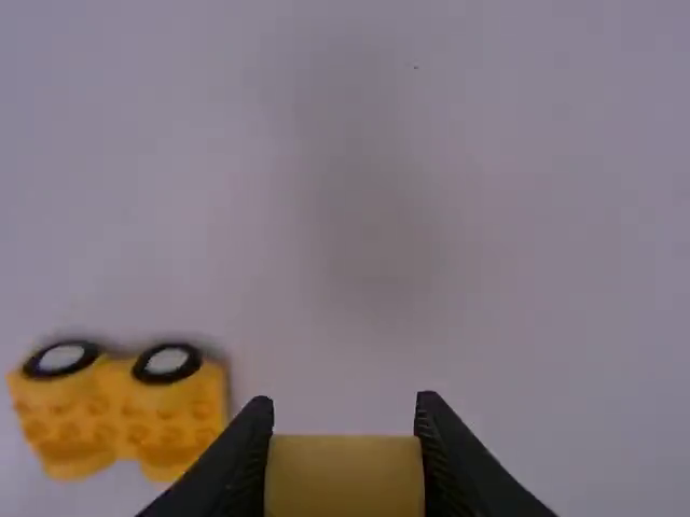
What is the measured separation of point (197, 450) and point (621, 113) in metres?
0.238

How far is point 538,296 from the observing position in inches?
7.80

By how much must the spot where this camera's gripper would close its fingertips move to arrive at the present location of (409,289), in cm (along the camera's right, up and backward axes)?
(2.8, 2.3, -10.2)

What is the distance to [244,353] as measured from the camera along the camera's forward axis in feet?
0.690

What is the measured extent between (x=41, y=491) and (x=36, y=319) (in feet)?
0.385

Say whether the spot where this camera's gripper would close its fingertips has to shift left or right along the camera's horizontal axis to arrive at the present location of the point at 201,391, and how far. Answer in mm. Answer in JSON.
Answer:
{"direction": "left", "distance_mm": 67}

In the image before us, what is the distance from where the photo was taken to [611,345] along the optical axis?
20.8cm

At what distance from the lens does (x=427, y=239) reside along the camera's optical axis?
188 millimetres

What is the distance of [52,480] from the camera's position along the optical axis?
0.794 feet

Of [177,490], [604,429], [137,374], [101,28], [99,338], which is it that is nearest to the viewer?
[177,490]

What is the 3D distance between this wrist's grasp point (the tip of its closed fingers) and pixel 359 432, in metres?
0.145

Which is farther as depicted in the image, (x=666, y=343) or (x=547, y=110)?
(x=666, y=343)

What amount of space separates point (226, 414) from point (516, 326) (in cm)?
14.7

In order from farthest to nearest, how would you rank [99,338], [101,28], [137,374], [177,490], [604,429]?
[604,429] > [99,338] > [137,374] > [101,28] > [177,490]

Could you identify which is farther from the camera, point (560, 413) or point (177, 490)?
point (560, 413)

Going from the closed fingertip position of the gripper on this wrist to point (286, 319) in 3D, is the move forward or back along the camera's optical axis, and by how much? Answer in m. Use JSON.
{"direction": "forward", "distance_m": 0.108}

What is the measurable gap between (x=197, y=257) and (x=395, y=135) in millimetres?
102

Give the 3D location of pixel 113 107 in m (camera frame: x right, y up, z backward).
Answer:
(-0.093, 0.063, -0.168)

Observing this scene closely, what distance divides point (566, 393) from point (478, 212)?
11.2cm

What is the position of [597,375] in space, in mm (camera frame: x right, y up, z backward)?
(129, -57, -214)

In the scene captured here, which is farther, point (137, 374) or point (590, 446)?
point (590, 446)

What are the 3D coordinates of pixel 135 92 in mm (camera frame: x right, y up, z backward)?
(-84, 68, -166)

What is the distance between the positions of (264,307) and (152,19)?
0.125m

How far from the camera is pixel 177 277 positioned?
0.195 metres

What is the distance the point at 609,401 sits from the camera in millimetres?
220

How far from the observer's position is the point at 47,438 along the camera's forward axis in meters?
0.198

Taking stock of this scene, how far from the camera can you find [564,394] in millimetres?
219
